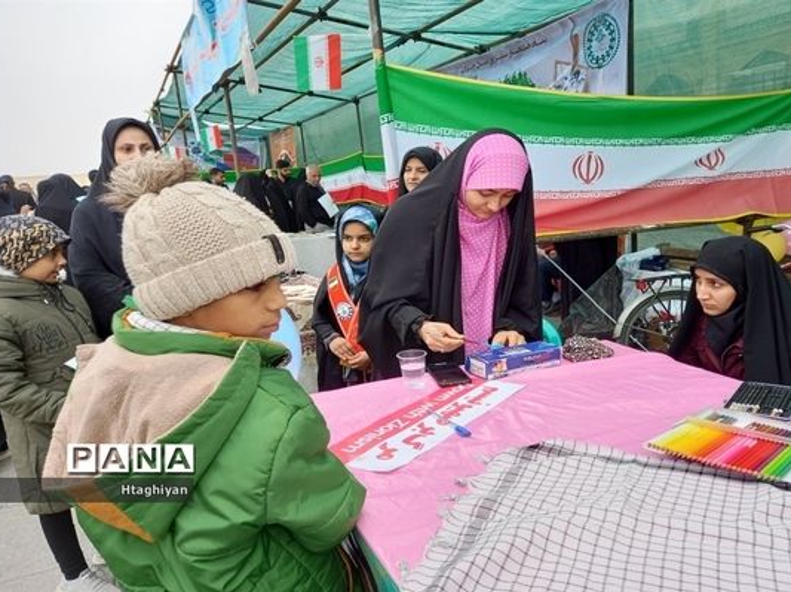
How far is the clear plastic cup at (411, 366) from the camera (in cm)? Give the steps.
Opposite edges: (411, 349), (412, 388)
Physical size across the line of sight ≈ 12.4 cm
Size in pixels = √((412 - 411)² + (388 - 349)²) = 39 px
Focal length ≈ 520 px
Depth = focal length · physical size / size in pixels = 520 · 12.4 / 39 = 165.3 cm
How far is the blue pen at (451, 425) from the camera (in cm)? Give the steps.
Opposite edges: (430, 413), (471, 435)
Physical size across the line of sight ≈ 11.2 cm
Size in pixels = √((471 - 430)² + (435 - 413)²) = 47 px
Depth = focal length · physical size / size in pixels = 520 · 11.2 / 47 = 123.9 cm
